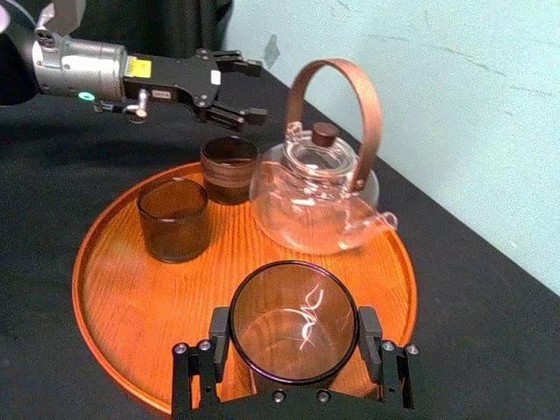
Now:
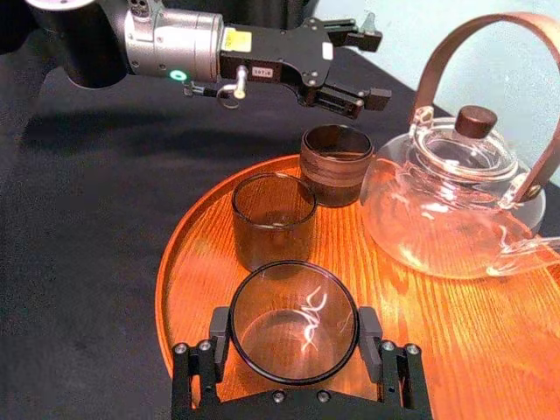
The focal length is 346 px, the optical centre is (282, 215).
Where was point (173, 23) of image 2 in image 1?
[79, 52]
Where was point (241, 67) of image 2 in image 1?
[143, 90]
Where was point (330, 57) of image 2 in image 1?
[218, 82]
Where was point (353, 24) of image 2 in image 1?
[238, 55]
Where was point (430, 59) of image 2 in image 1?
[292, 87]
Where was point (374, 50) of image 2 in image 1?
[258, 75]
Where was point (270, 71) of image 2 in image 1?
[168, 93]
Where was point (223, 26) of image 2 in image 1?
[126, 55]
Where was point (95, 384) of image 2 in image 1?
[19, 359]
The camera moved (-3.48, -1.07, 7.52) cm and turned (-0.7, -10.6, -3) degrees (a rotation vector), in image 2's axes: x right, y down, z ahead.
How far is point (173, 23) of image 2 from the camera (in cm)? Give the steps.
Same point in image 1: (79, 52)
Lens distortion: small
Corrected for the turn = (79, 52) rotated by (0.7, 10.6, 3) degrees = (164, 52)
Disparity in y = 52 - 23 = 29 px
Pixels from centre = 52 - 215 = -163 px
Depth = (focal length * move down - pixels from centre * move ahead) / disparity = (346 * (-1.07) - (-163) * 7.52) / 29 = (-370.22 - (-1225.76)) / 29 = 855.54 / 29 = 29.5 cm
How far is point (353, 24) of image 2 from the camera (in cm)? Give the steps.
Same point in image 1: (238, 55)
Lens distortion: small
Corrected for the turn = (238, 55) rotated by (0.7, 10.6, 3) degrees = (311, 50)
Disparity in x = 311 - 353 = -42 px
Pixels from centre = 311 - 282 = 29 px
Depth = (focal length * move right - pixels from centre * move ahead) / disparity = (346 * (-3.48) - 29 * 7.52) / (-42) = (-1204.08 - 218.08) / (-42) = -1422.16 / (-42) = 33.9 cm
